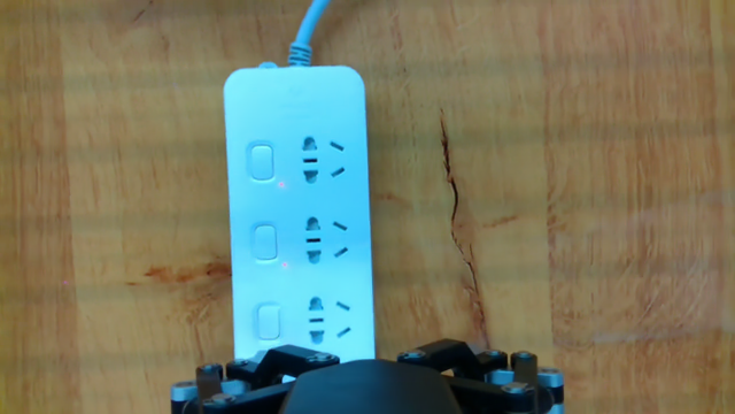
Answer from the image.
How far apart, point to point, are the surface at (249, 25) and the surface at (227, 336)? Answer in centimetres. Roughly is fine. 18
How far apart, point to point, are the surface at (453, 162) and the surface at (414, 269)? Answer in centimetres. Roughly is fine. 7
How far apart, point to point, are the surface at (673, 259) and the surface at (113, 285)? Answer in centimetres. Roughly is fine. 33
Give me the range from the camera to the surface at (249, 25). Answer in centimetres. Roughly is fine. 30
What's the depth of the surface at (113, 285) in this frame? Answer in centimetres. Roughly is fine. 30
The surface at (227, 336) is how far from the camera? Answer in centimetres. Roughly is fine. 30
